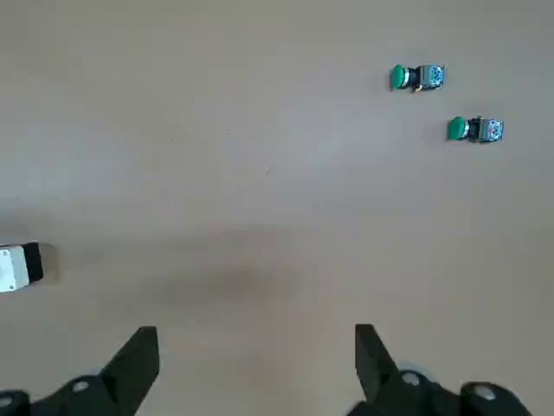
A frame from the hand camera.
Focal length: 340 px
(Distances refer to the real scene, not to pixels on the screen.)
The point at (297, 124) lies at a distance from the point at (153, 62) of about 27.0 cm.
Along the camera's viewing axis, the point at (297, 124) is 58.1 cm out.
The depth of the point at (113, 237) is 61.0 cm.
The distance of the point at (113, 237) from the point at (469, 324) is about 67.3 cm.
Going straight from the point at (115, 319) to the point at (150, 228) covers 18.9 cm.
